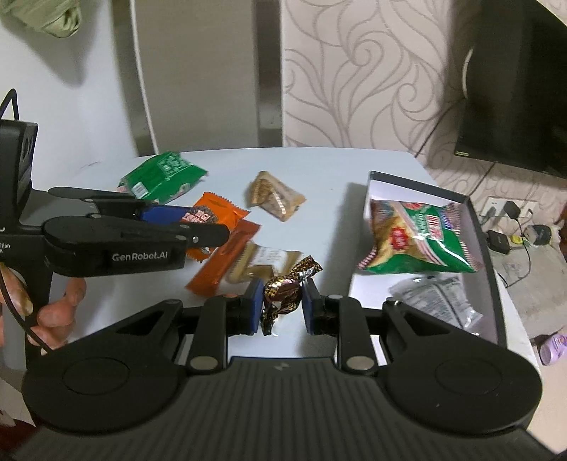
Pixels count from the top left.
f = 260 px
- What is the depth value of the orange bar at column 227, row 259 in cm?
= 28.8
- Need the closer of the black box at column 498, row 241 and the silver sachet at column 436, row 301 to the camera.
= silver sachet
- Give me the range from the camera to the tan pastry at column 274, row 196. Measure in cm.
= 34.9
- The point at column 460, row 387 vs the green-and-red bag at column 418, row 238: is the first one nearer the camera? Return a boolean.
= true
